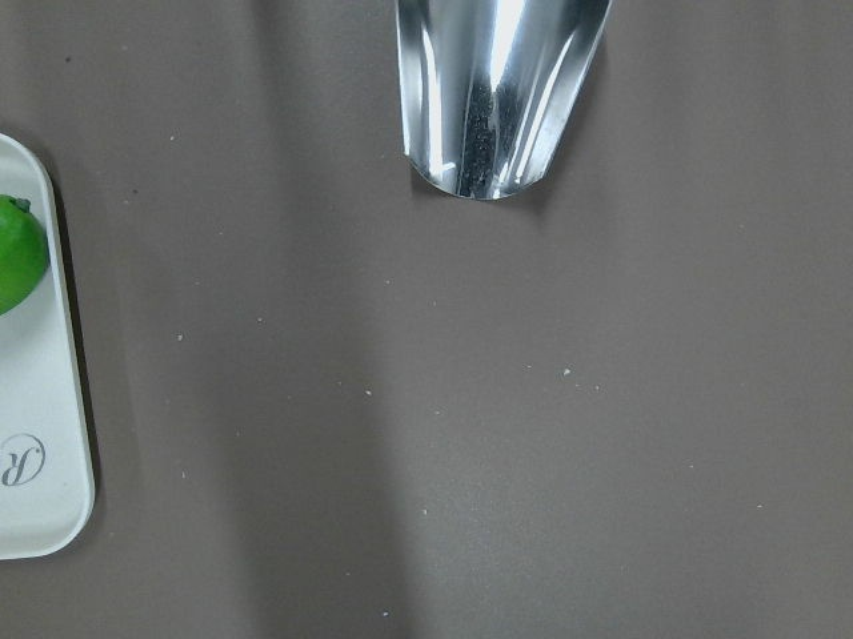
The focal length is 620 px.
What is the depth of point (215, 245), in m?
0.324
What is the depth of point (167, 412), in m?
0.330
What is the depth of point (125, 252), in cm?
32.5
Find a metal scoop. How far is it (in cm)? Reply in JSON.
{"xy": [493, 69], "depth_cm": 28.7}
